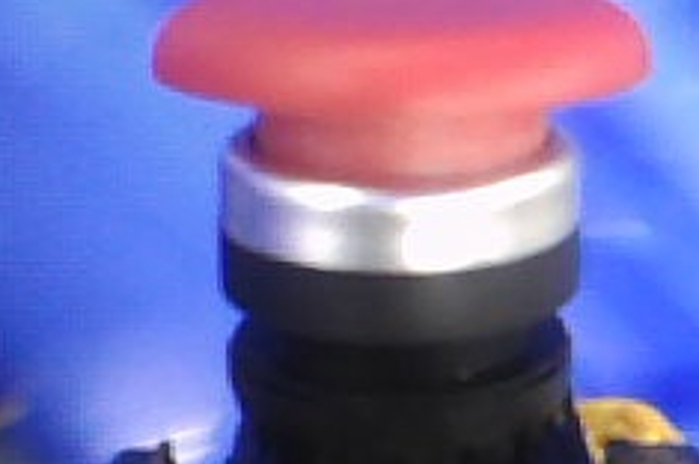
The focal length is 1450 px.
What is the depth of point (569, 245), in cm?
11.2
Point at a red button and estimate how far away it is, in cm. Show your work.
Position in the image: (385, 75)
Edges: (159, 77), (643, 77)
Size in pixels = 643 - 159 = 484 px
True size ≈ 3.5 cm
Distance from the camera = focal length × true size / size in pixels = 1450 × 3.5 / 484 = 10.5 cm
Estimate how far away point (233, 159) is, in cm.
10.7
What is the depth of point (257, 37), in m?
0.10
